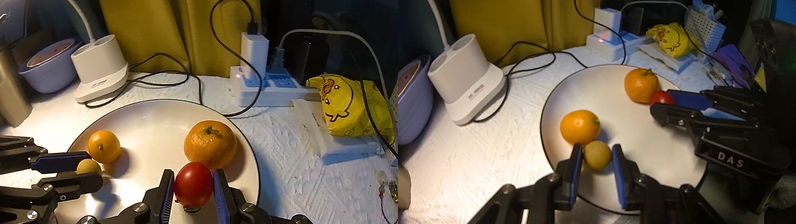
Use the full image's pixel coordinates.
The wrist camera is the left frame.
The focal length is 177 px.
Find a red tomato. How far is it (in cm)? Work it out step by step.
Location: (193, 184)
Endpoints: (177, 202), (210, 169)
Size in the image = √((210 - 177)² + (202 - 169)²) = 47 px
Real size ≈ 3.2 cm
Depth = focal length · real size / size in the image = 177 · 3.2 / 47 = 12.1 cm
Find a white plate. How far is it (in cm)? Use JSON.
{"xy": [149, 123], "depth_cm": 18.8}
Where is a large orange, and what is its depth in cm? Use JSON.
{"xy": [210, 143], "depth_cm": 13.2}
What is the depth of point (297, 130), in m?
0.185
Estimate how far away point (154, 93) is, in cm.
25.6
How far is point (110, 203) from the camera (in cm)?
13.2
